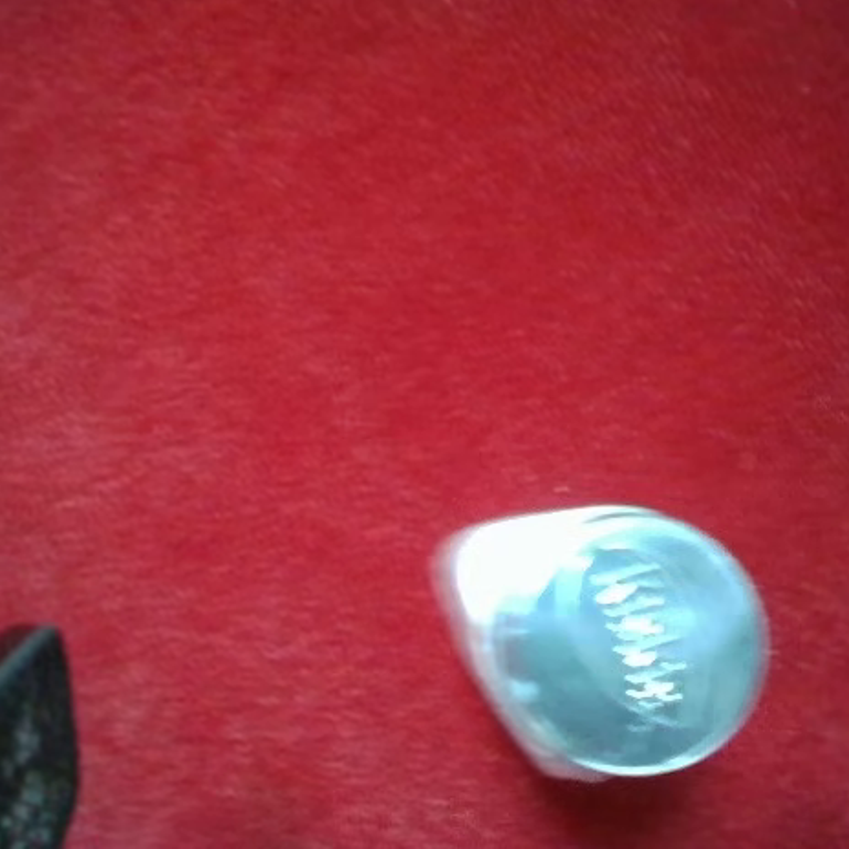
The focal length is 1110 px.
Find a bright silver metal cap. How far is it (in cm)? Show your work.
Pixel: (610, 628)
Edge pixels: (588, 509), (624, 775)
Span in the image = √((624 − 588)² + (775 − 509)²) = 268 px
Physical span ≈ 3.2 cm
Depth = focal length × physical span / span in the image = 1110 × 3.2 / 268 = 13.3 cm
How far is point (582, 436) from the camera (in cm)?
22.4
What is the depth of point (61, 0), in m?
0.227
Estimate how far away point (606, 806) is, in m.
0.214
